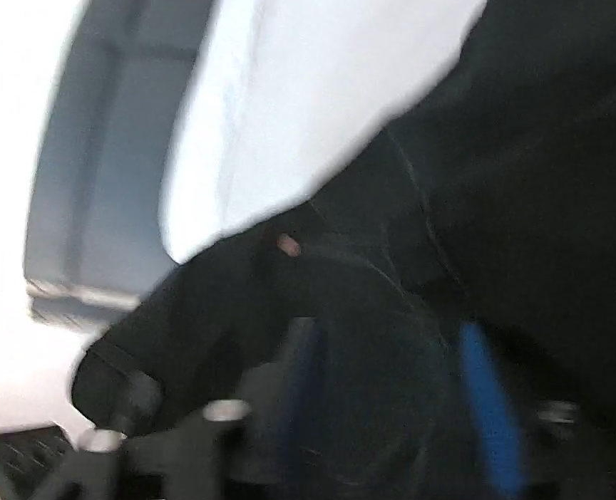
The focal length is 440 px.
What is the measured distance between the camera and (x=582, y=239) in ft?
0.358

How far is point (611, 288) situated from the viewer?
0.326ft

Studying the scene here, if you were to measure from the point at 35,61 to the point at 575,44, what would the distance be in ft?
5.991

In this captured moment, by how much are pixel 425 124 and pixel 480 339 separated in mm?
104

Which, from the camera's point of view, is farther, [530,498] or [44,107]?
[44,107]

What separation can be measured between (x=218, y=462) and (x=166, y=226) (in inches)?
45.46

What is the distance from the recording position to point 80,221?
1.225 meters

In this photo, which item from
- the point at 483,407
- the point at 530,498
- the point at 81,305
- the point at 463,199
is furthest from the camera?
the point at 81,305

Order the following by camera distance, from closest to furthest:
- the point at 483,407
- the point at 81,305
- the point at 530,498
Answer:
the point at 530,498 < the point at 483,407 < the point at 81,305

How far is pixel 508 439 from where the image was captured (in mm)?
77

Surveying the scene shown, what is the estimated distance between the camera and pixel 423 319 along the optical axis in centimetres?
16.9

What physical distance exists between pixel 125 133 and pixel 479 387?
1401 millimetres

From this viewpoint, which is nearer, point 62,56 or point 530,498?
point 530,498

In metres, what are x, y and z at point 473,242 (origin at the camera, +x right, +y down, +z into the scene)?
(0.058, -0.002, 0.148)

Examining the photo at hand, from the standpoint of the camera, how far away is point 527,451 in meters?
0.072

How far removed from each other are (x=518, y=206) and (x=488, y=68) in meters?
0.055

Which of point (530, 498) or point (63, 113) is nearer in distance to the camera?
point (530, 498)

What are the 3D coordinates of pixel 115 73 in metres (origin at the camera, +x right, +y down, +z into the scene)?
(-0.669, -0.567, 1.298)

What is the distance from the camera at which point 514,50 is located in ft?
0.433

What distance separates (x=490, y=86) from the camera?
0.465ft

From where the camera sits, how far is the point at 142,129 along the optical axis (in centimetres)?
130.2

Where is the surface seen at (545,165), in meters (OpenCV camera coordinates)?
(0.073, -0.026, 0.121)

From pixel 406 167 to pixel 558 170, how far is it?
0.085m
